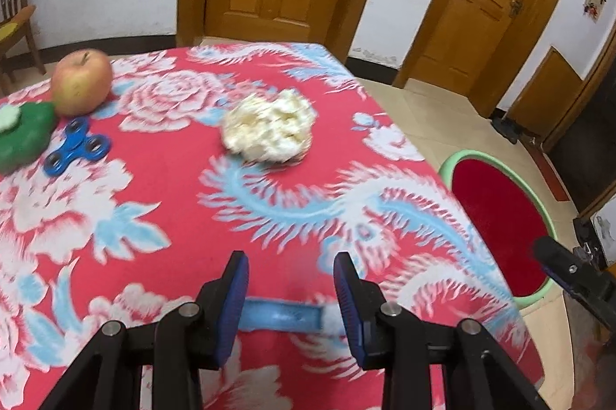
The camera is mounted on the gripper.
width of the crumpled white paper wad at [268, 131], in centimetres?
7.1 cm
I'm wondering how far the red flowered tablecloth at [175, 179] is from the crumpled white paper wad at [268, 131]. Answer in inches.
Approximately 3.2 in.
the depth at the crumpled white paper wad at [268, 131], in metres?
Looks like 0.192 m.
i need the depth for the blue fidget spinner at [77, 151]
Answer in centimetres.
Roughly 18.0 cm from the viewpoint.
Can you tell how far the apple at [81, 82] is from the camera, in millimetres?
That's 176 mm.
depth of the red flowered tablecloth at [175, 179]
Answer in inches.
7.6 in or so.
